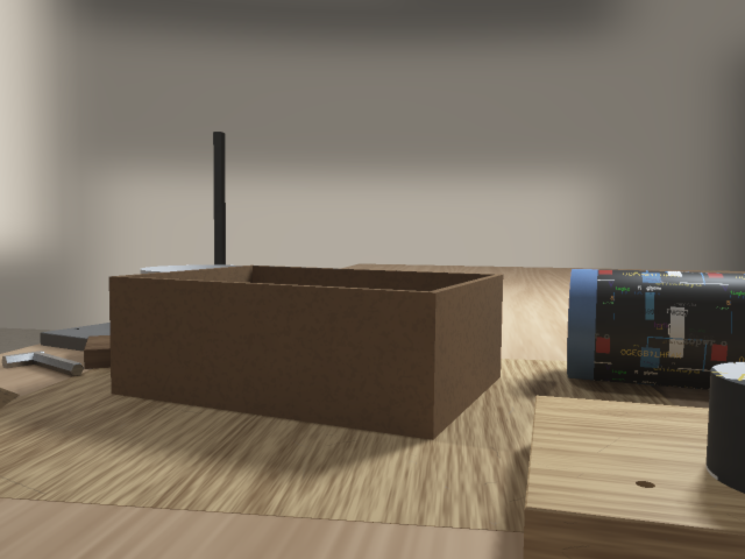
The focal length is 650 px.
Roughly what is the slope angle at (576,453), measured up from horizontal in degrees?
0°
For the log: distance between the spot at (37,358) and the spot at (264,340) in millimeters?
197 mm
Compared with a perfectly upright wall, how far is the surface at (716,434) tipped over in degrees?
0°
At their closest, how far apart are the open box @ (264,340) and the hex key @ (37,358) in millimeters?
49 mm
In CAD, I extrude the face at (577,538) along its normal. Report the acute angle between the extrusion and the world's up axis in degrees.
90°
